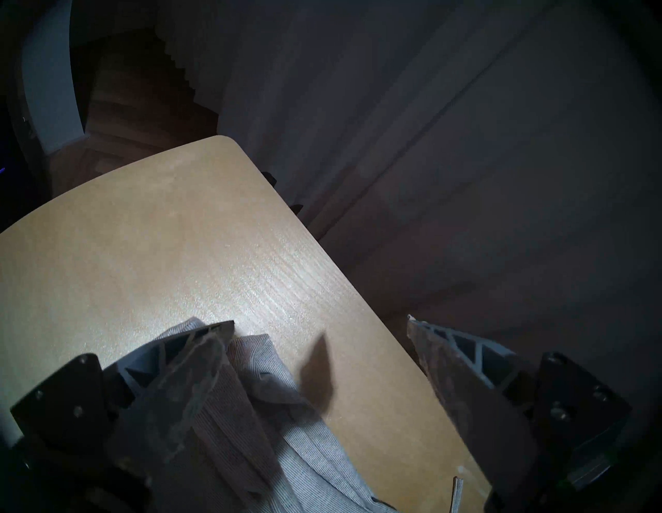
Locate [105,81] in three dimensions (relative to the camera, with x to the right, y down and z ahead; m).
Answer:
(-1.162, -0.914, 1.012)

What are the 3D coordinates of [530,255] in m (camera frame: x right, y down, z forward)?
(0.538, 0.002, 0.599)

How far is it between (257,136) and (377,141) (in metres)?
0.596

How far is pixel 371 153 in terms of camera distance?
76.6 centimetres

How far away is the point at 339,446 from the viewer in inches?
7.68

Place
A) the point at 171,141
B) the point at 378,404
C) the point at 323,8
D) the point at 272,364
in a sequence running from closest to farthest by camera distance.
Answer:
the point at 272,364
the point at 378,404
the point at 323,8
the point at 171,141

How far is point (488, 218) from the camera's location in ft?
2.083

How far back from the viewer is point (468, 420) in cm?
6.8

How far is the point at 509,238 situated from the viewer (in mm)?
620

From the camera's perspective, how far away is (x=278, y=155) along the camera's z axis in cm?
105.6

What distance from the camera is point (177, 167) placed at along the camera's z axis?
244 millimetres

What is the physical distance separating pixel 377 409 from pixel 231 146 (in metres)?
0.328

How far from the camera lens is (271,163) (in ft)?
3.655

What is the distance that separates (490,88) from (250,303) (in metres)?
0.654

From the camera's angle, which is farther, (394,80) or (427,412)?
(394,80)

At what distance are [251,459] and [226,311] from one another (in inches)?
4.55

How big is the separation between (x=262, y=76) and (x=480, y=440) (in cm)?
113.4

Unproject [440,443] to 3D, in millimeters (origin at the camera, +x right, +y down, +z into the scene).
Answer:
(129, 212, 251)

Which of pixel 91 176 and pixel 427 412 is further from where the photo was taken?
pixel 91 176

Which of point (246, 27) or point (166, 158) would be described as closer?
point (166, 158)

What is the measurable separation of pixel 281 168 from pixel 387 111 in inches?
21.98

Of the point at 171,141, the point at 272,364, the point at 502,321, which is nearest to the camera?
the point at 272,364

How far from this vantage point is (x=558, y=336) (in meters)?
0.630
